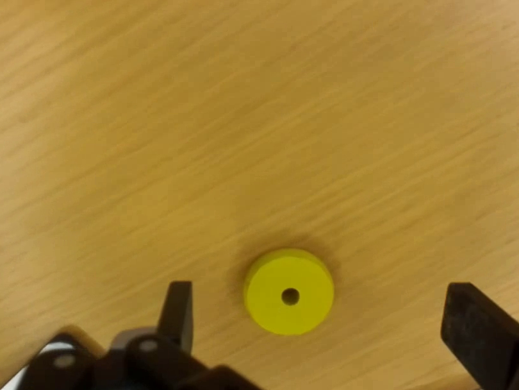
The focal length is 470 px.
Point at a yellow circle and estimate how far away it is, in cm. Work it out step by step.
Location: (290, 314)
Opposite edges: (243, 292), (334, 292)
Span in pixels = 334 − 243 = 91 px
Actual span ≈ 3.6 cm
Depth = focal length × actual span / span in pixels = 470 × 3.6 / 91 = 18.6 cm
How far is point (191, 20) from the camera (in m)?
0.17
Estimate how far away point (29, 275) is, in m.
0.20
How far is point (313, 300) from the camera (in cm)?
18.7
